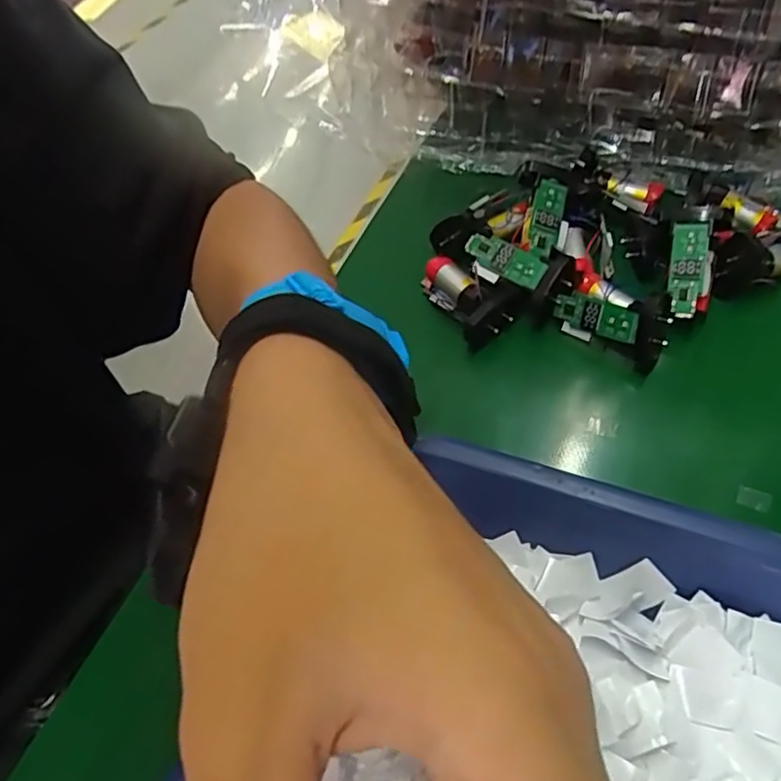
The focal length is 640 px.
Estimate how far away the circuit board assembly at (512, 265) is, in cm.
30.6
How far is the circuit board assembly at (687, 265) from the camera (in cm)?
29.0
